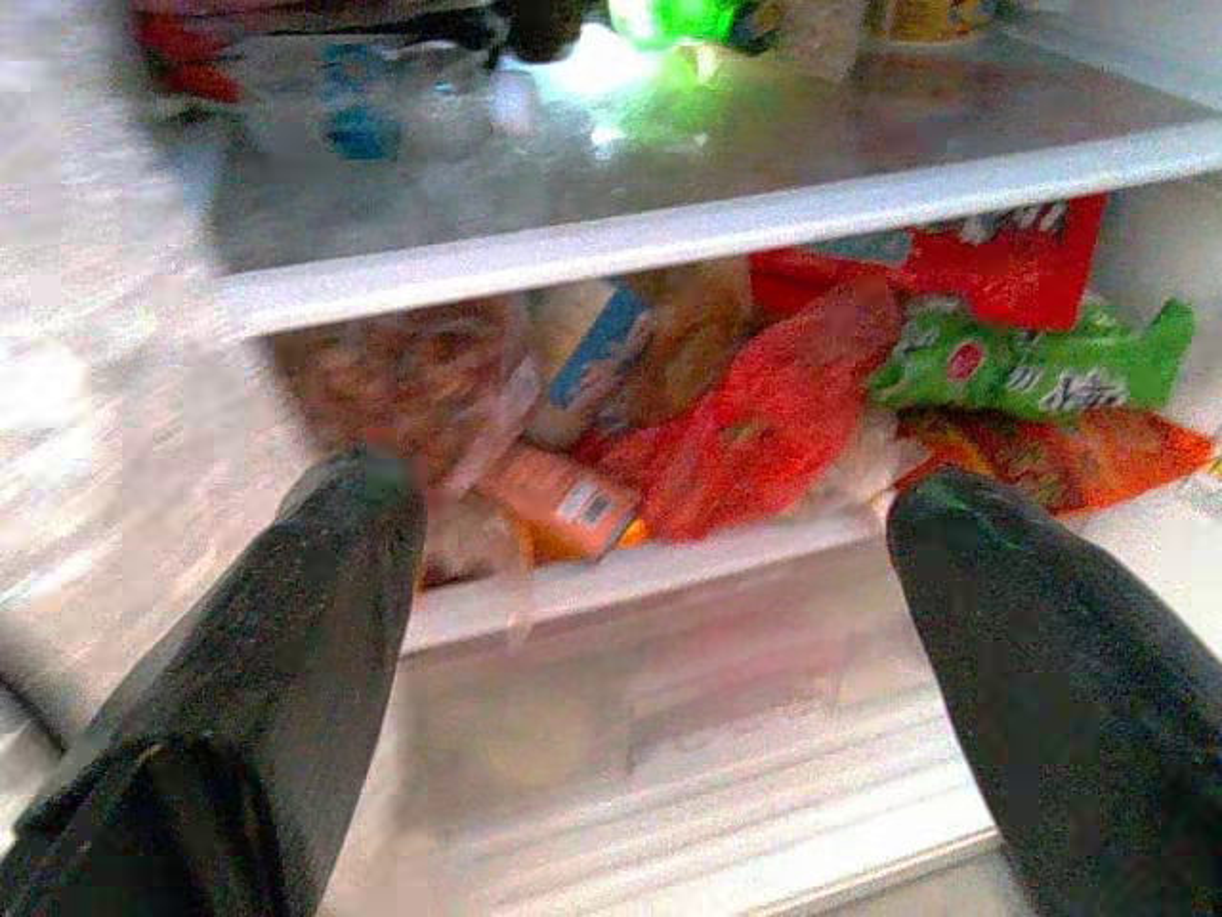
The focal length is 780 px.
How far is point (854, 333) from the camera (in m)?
0.44
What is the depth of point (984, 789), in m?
0.09
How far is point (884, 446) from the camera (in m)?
0.44
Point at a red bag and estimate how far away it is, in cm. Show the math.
Location: (749, 447)
Endpoints: (644, 500), (890, 347)
Apparent size = √((890 − 644)² + (500 − 347)²) = 290 px
True size ≈ 16.5 cm
Distance from the camera = focal length × true size / apparent size = 780 × 16.5 / 290 = 44.4 cm
